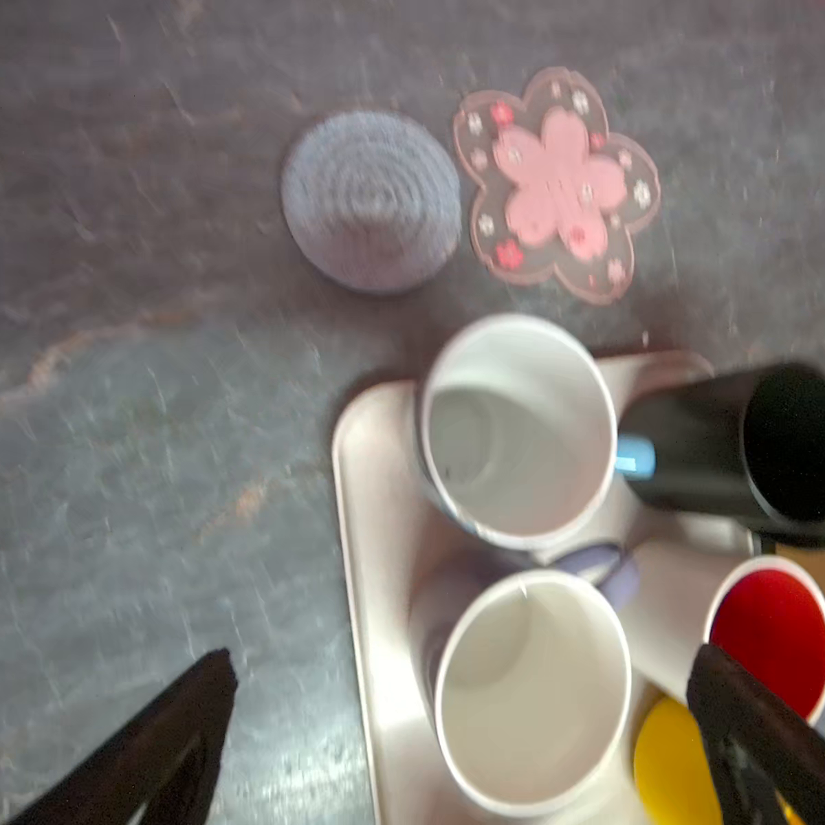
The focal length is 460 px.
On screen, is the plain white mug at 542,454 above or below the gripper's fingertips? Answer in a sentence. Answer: In the 2D image, the plain white mug at 542,454 is above the gripper's fingertips.
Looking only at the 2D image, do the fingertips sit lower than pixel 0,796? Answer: No.
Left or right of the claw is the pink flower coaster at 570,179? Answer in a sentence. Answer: With respect to the fingers, the pink flower coaster at 570,179 is located on the right.
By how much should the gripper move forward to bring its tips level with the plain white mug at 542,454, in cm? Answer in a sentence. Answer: For the fingertips to be even with the plain white mug at 542,454, the arm must advance 12.9cm.
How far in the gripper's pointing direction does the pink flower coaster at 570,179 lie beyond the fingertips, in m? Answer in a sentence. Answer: The axial distance from the jaws to the pink flower coaster at 570,179 is 0.290m.
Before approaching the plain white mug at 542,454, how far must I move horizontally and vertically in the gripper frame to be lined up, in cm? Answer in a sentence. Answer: To line the gripper up with the plain white mug at 542,454 in its own frame, it should move 3.9cm right and 3.1cm down.
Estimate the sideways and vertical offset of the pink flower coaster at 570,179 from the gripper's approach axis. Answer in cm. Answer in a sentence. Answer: To center the pink flower coaster at 570,179 on the tool axis, the gripper moves 7.5cm right and 7.6cm up.
